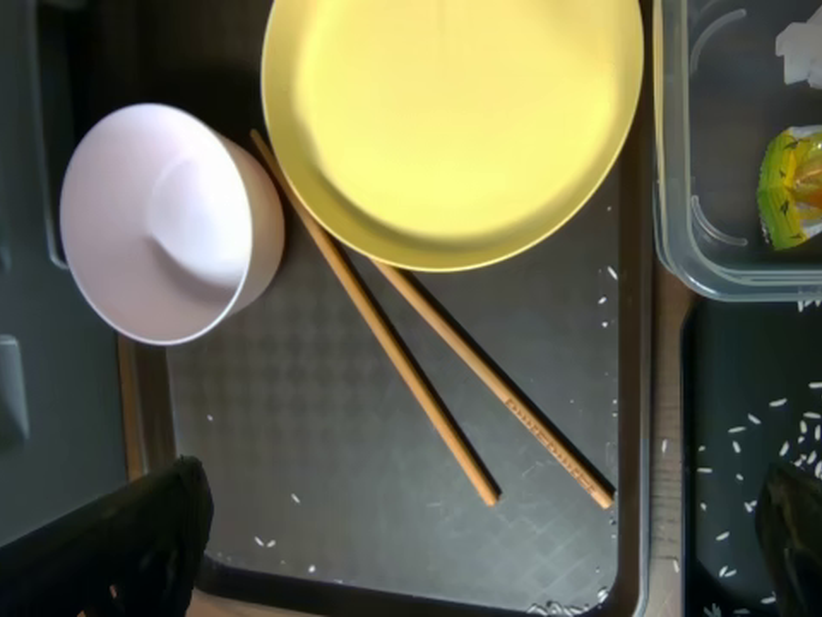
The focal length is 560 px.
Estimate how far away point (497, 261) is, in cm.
26.3
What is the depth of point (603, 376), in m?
0.274
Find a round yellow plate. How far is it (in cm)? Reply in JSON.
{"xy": [449, 103], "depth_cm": 27.6}
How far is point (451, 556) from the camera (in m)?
0.309
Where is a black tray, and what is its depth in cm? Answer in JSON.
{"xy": [315, 431], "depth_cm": 32.2}
